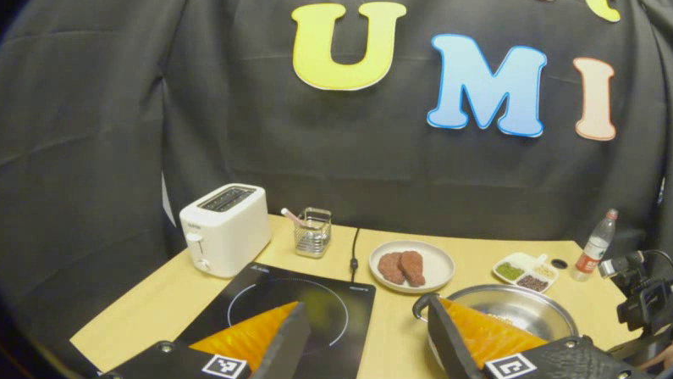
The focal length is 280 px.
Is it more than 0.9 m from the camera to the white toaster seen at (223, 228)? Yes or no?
no
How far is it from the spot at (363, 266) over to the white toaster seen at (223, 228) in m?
0.353
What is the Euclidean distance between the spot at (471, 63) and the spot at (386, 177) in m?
0.471
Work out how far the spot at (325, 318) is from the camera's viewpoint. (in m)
0.429
